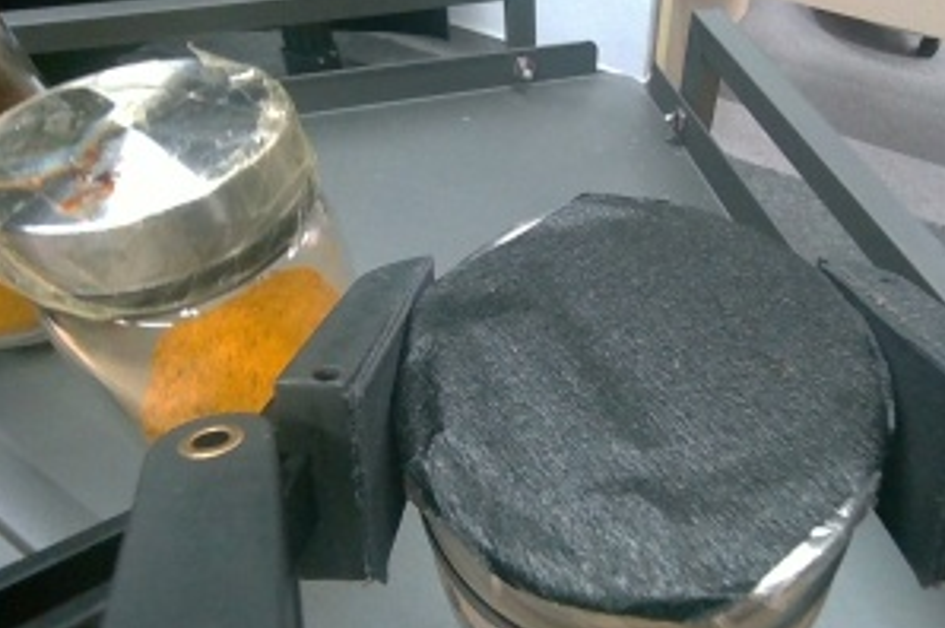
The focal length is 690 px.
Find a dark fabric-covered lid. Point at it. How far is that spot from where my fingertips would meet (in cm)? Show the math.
Where the fingertips would meet: at (617, 301), depth ≈ 11.2 cm
Dark fabric-covered lid: at (648, 426), depth ≈ 7.2 cm
Ahead = object depth − fingertip depth = 7.2 − 11.2 = -4.0 cm
Right of the fingertips ≈ 0.0 cm
Down from the fingertips ≈ 1.1 cm
Distance = √(ahead² + right² + down²) = √((-4.0)² + 0.0² + 1.1²) = 4.1 cm
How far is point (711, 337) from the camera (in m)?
0.081
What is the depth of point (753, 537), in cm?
6.3
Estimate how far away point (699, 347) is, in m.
0.080
